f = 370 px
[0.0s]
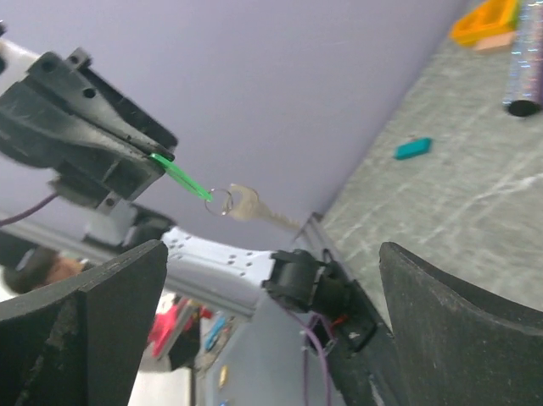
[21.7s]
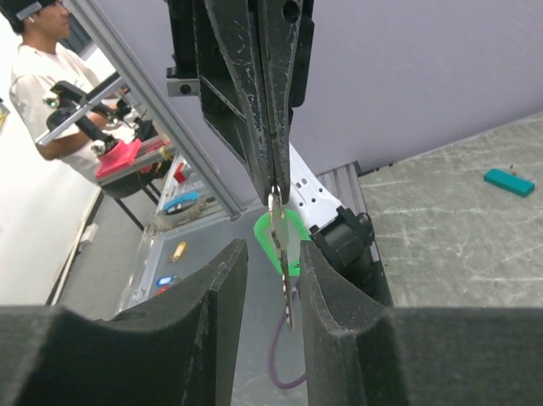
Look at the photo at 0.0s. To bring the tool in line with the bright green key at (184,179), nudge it left.
